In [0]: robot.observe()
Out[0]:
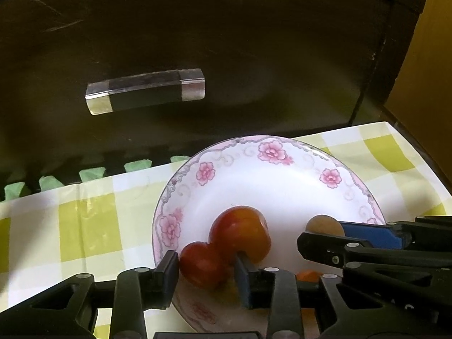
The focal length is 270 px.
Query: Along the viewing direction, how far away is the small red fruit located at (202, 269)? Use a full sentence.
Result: The small red fruit located at (202, 269) is at a depth of 6.3 in.
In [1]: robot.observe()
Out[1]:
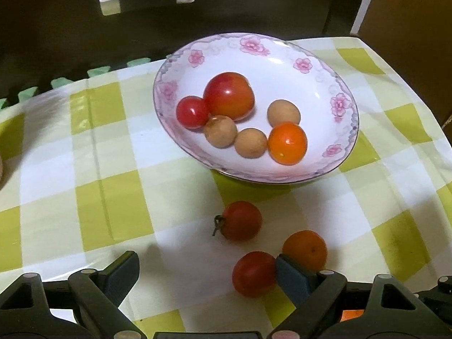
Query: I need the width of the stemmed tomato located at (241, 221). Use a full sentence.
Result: From the image, the width of the stemmed tomato located at (241, 221) is estimated at 1.3 in.
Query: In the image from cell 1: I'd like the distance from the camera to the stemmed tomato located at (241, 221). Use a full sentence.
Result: From where the picture was taken, the stemmed tomato located at (241, 221) is about 7.0 in away.
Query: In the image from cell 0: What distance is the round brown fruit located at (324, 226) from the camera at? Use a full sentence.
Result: Relative to the camera, the round brown fruit located at (324, 226) sits at a depth of 6.6 in.
